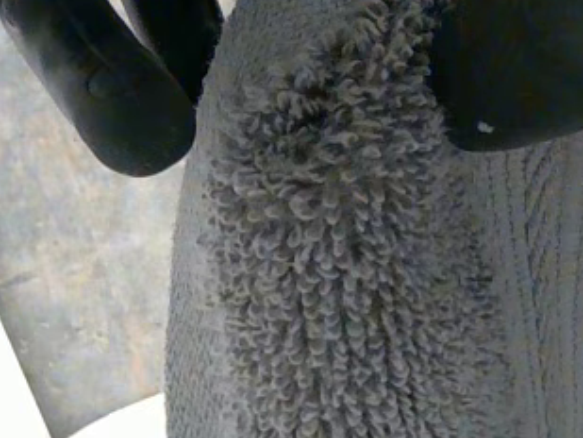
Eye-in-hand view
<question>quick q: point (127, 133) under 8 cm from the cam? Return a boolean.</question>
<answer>False</answer>
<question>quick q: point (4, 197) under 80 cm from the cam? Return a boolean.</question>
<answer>True</answer>
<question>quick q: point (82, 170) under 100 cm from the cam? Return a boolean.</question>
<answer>True</answer>
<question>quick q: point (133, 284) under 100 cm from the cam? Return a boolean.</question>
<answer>True</answer>
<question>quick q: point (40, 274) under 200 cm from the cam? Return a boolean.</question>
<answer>True</answer>
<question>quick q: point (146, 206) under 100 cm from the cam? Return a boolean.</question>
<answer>True</answer>
